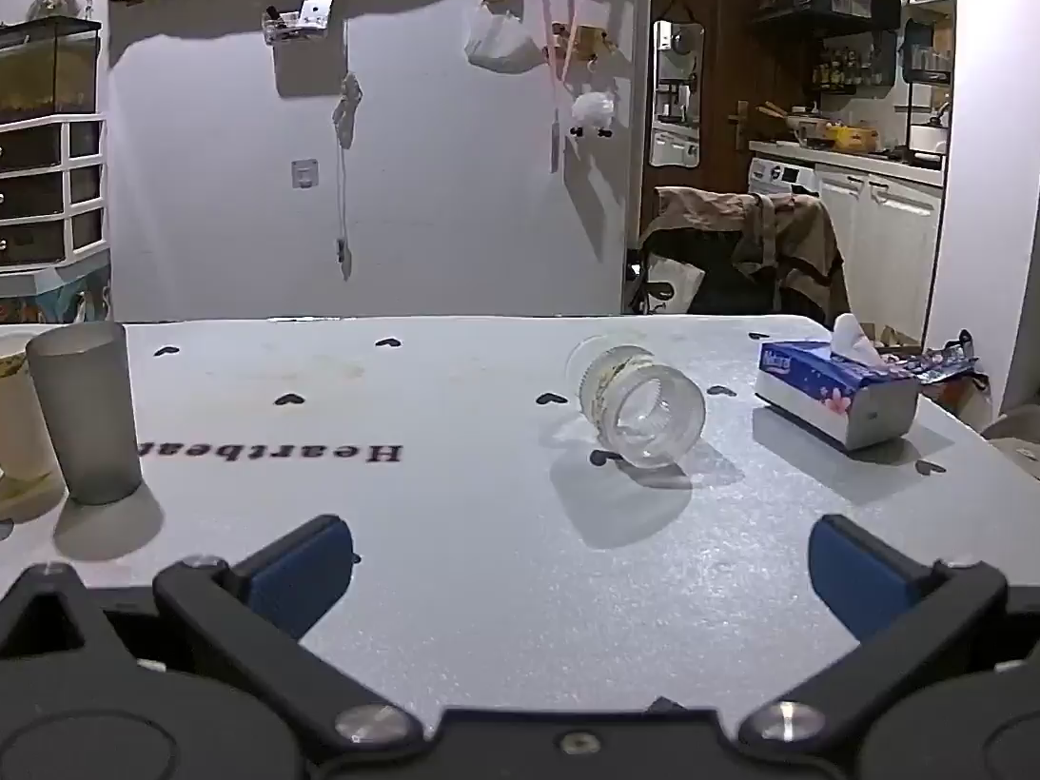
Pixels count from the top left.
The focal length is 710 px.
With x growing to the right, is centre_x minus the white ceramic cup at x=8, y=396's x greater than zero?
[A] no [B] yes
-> B
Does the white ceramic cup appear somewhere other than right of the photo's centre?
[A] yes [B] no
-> A
